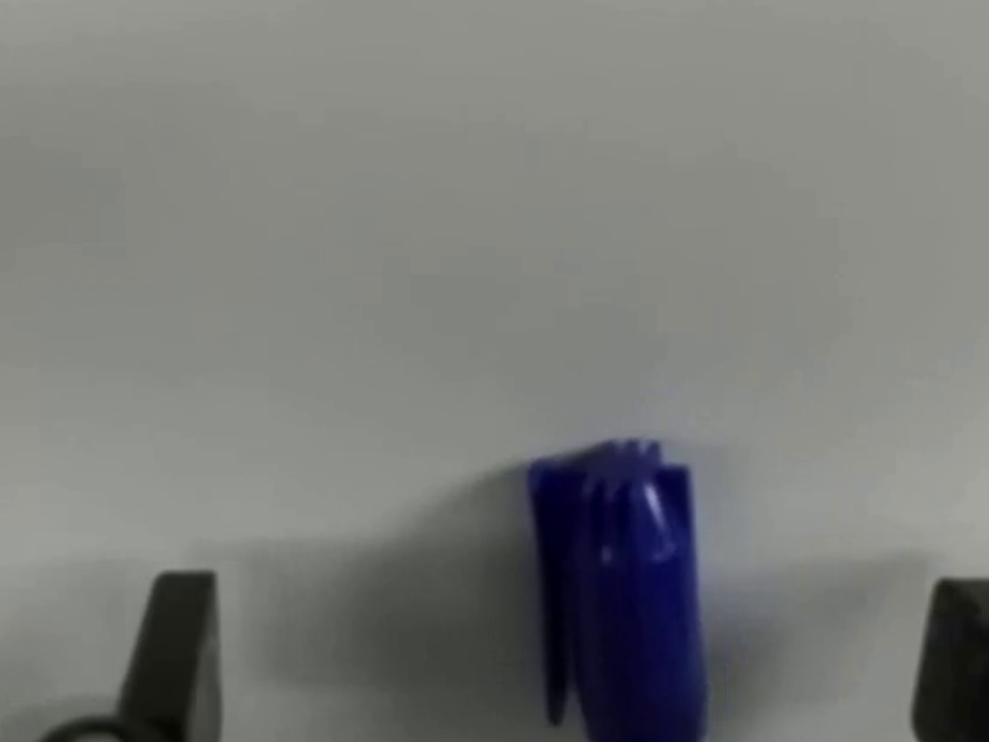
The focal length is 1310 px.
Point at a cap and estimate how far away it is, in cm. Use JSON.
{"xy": [615, 537], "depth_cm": 16.0}
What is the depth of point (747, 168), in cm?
14.9
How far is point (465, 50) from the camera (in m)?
0.143
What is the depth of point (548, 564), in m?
0.168
